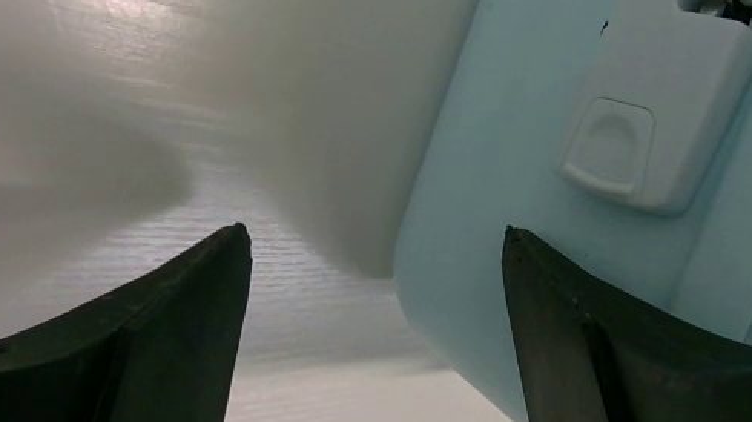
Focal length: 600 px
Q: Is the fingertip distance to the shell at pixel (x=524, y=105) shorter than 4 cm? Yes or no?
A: No.
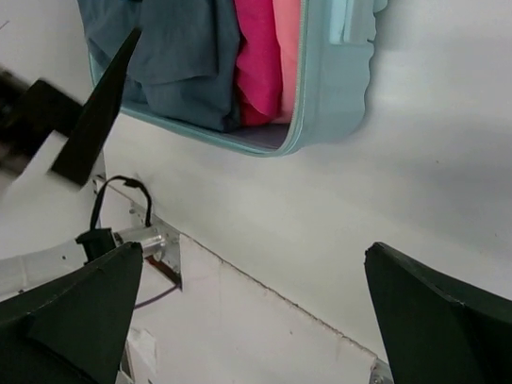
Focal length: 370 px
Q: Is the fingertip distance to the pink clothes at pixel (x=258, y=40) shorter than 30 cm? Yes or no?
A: Yes.
